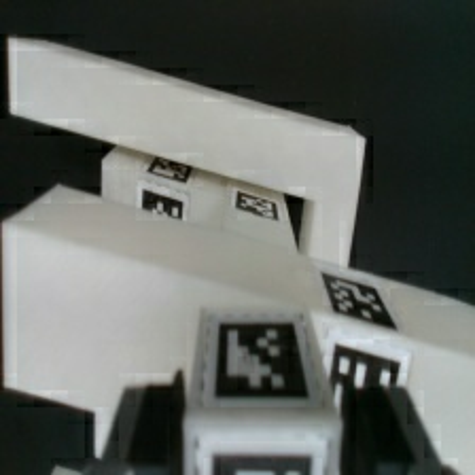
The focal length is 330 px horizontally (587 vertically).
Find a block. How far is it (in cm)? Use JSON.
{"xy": [319, 162], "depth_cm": 16.4}
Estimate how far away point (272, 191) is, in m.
0.179
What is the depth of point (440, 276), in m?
0.196
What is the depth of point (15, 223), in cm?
9.8
